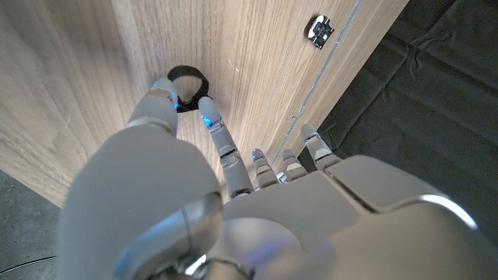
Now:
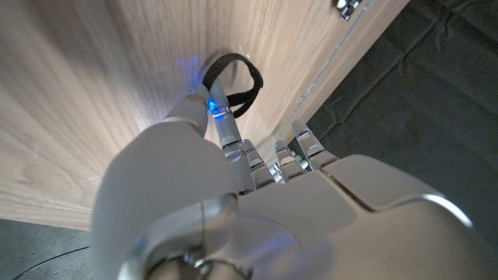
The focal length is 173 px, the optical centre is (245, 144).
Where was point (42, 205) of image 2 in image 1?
[58, 180]
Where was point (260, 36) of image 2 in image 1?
[245, 55]
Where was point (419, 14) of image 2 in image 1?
[391, 50]
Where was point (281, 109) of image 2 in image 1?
[274, 127]
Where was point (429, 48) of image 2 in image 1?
[405, 78]
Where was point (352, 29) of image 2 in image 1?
[330, 59]
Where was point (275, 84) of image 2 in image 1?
[265, 100]
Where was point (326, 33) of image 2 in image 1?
[305, 60]
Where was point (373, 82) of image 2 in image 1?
[361, 109]
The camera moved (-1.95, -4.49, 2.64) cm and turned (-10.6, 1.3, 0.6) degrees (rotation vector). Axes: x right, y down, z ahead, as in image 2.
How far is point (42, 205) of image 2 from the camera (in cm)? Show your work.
Match in image 1: (58, 180)
Lens distortion: small
Without the rotation = (58, 180) rotated by (10.6, -1.3, -0.6) degrees = (54, 150)
Shift in y = 150 - 205 = -55 px
Pixels from centre = 150 - 144 = 6 px
Depth = (focal length * move down - pixels from centre * move ahead) / shift = (173 * (-4.49) - 6 * 2.64) / (-55) = (-776.77 - 15.84) / (-55) = -792.61 / (-55) = 14.4 cm
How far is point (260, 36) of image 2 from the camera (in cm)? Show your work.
Match in image 1: (245, 55)
Lens distortion: small, but non-square pixels can throw off triangulation
Depth by eye ≈ 16.7 cm
